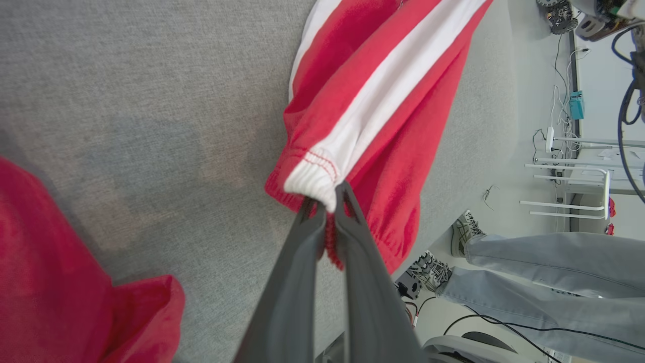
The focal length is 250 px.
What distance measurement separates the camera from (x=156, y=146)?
13.9cm

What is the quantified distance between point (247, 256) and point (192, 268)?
0.036 m

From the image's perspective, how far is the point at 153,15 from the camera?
0.135 meters

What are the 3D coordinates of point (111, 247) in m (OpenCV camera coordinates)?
(-0.114, 0.039, 0.129)

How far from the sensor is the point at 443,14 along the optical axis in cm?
14.7

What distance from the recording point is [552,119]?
2.311 metres

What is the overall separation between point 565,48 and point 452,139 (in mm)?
3665

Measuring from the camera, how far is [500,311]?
642mm

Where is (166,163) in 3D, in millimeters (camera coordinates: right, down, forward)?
(-91, -7, 142)

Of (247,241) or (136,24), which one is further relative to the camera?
(247,241)

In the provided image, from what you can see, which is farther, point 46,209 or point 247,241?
point 247,241

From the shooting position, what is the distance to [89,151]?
0.398 feet

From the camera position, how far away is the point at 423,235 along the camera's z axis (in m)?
0.322

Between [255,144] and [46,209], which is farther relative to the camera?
[255,144]

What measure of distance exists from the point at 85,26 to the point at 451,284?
2.962 ft

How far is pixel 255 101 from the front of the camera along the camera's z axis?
17.2 cm

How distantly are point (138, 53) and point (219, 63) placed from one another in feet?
0.142

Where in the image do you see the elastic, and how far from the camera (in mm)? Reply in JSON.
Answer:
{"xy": [322, 184], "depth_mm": 97}
